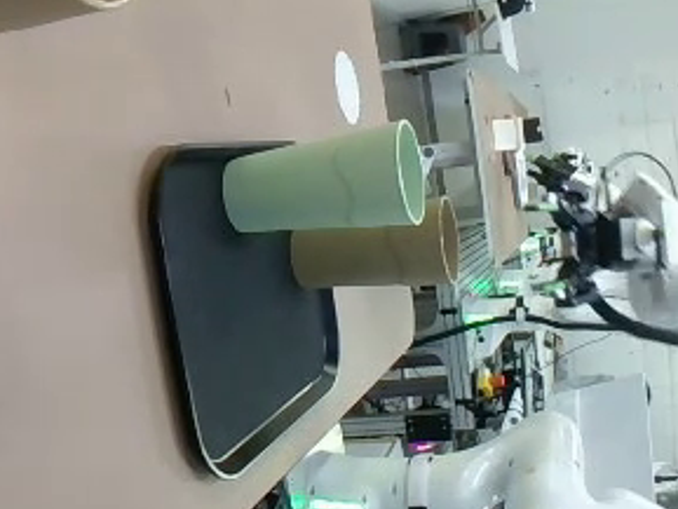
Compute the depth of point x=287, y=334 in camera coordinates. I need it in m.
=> 0.81 m
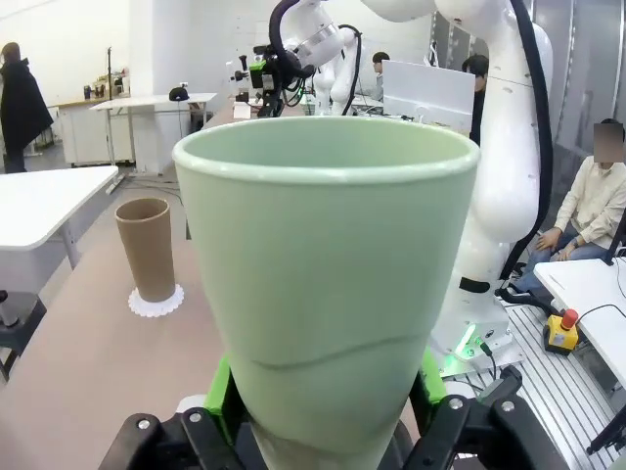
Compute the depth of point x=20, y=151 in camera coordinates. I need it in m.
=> 2.57 m
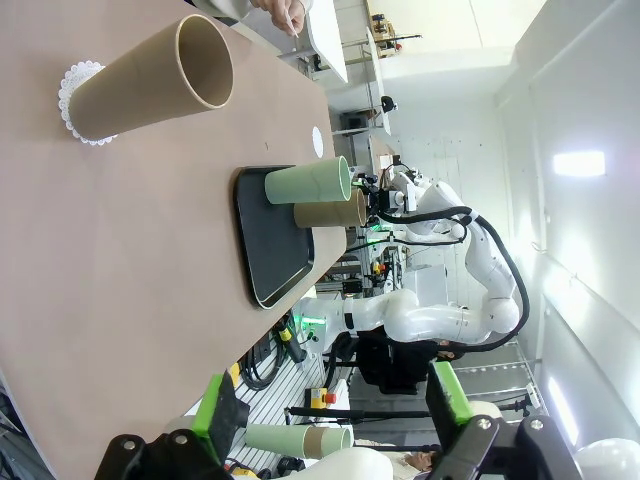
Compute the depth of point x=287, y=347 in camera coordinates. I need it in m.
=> 1.04 m
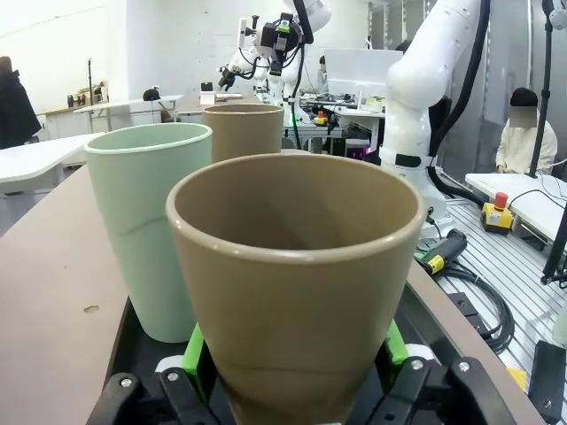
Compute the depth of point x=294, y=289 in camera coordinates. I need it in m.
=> 0.07 m
